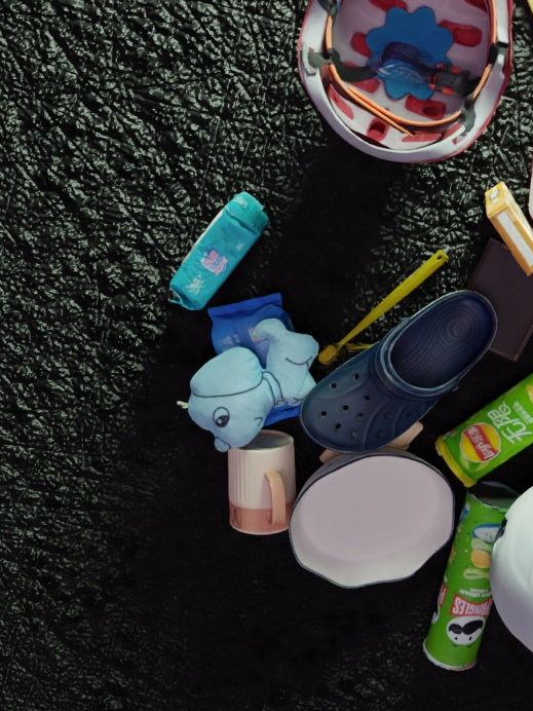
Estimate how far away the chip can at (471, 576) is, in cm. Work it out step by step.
Edges: (496, 483), (444, 669)
Actual span parallel to the image plane ~ 24.2 cm
Span in the image = sqrt((496 - 444)**2 + (669 - 483)**2) = 193 px
Focal length ~ 940 px
Depth = focal length * actual span / span in the image = 940 * 24.2 / 193 = 117.9 cm
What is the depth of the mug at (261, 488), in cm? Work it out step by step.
Edges: (262, 430), (264, 535)
Actual span parallel to the image plane ~ 12.6 cm
Span in the image = sqrt((264 - 262)**2 + (535 - 430)**2) = 105 px
Depth = focal length * actual span / span in the image = 940 * 12.6 / 105 = 112.8 cm
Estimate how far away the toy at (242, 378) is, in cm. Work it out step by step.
Edges: (197, 426), (312, 337)
Actual span parallel to the image plane ~ 16.4 cm
Span in the image = sqrt((312 - 197)**2 + (426 - 337)**2) = 145 px
Depth = focal length * actual span / span in the image = 940 * 16.4 / 145 = 106.3 cm
